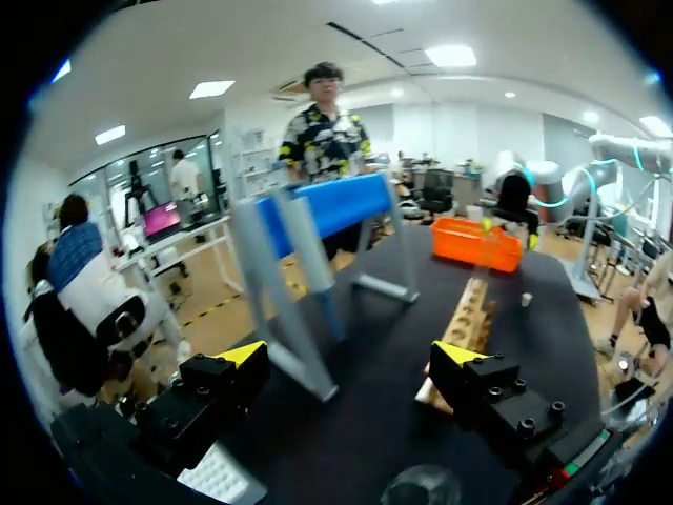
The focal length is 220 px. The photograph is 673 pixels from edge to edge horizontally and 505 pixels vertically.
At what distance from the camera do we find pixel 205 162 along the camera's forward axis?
4.345 m

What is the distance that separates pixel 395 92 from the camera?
3.568m

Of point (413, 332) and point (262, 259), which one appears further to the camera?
point (413, 332)

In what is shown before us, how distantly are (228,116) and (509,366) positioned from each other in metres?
5.096

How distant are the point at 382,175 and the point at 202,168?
5802mm

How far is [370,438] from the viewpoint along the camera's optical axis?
220 mm

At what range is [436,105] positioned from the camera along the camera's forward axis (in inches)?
157.54

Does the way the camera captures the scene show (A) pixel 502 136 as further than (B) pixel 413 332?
Yes

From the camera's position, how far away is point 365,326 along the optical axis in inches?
16.40

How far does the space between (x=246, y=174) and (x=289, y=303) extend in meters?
4.517

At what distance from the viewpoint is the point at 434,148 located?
4.577 metres

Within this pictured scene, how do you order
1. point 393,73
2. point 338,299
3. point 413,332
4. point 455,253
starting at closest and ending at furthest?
point 413,332, point 338,299, point 455,253, point 393,73

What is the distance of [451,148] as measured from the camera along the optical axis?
4.330 m

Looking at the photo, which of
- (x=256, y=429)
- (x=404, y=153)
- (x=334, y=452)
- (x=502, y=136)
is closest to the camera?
(x=334, y=452)

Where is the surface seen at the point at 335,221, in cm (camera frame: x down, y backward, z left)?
(-5.6, -29.6, 1.5)

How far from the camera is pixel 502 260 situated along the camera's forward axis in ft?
1.740

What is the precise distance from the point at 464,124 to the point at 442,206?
3.095 m

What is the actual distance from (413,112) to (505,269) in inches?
217.68

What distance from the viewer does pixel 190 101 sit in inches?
91.52

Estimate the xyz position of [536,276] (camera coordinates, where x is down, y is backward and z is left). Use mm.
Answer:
(40, -501, -580)

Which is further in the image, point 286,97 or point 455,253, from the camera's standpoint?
point 286,97

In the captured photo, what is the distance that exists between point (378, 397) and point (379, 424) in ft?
0.150

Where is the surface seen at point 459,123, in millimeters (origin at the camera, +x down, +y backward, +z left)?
(-3197, -3922, -2563)
